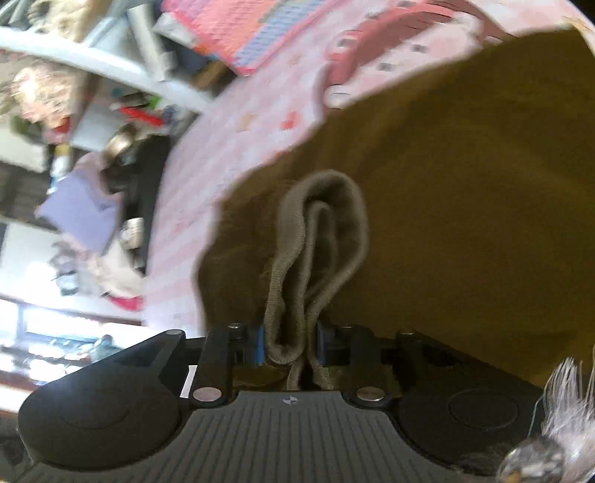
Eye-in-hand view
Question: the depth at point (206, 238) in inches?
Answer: Around 13.9 inches

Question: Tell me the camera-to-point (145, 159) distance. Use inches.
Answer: Around 23.7 inches

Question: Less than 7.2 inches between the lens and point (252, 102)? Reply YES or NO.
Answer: NO

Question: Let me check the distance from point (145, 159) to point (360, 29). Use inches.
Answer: Around 22.6 inches

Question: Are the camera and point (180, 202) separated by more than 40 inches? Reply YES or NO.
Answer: NO

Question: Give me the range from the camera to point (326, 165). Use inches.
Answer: Around 7.3 inches

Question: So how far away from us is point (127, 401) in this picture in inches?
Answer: Around 1.9 inches

